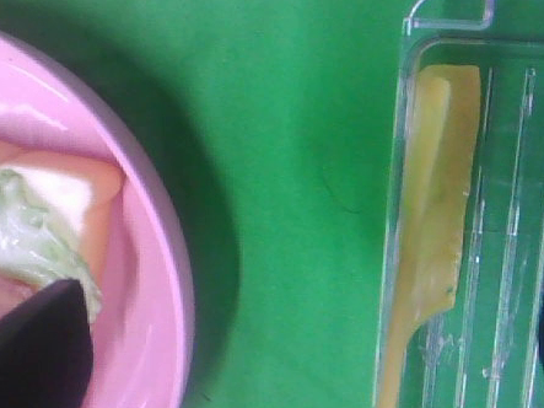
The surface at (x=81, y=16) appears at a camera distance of 8.7 inches.
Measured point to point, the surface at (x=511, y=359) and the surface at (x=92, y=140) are 6.5 inches apart.
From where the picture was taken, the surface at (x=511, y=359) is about 8.5 inches away.
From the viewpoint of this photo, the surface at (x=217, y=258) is 9.1 inches away.
